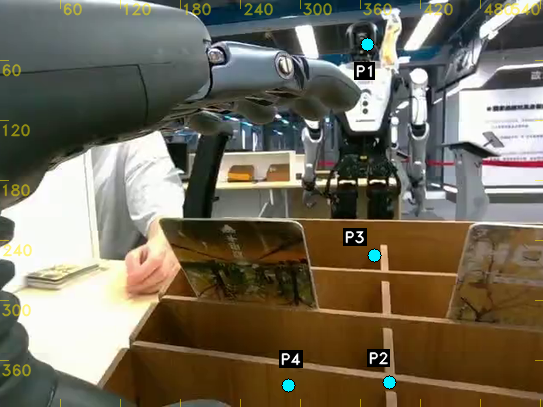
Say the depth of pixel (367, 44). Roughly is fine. 75 in
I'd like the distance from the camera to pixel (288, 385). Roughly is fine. 5 in
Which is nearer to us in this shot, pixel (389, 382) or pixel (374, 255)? Pixel (389, 382)
